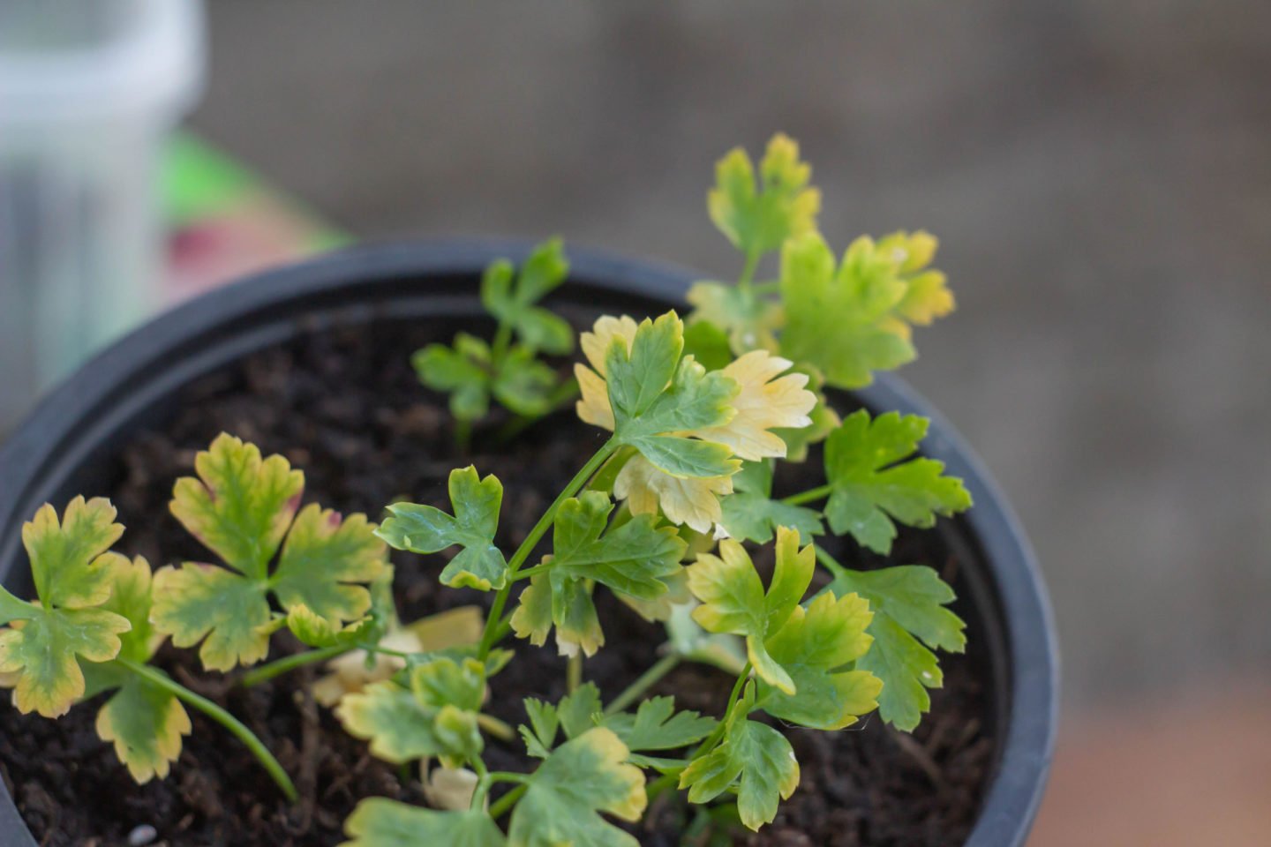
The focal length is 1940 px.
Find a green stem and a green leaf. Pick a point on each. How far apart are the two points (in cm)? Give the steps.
Green stem: pixel (534, 540), depth ≈ 22.7 cm
Green leaf: pixel (898, 633), depth ≈ 24.5 cm
Difference in the image plane ≈ 4.7 cm
Depth difference = 24.5 - 22.7 = 1.8 cm
Distance = sqrt(difference in the image plane^2 + depth difference^2) = sqrt(4.7^2 + 1.8^2) = 5.0 cm
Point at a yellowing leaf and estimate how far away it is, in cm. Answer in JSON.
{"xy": [247, 546], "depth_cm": 24.9}
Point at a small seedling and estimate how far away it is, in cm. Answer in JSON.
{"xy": [505, 353], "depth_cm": 31.1}
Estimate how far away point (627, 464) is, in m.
0.235
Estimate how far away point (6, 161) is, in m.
0.461
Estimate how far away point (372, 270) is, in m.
0.312
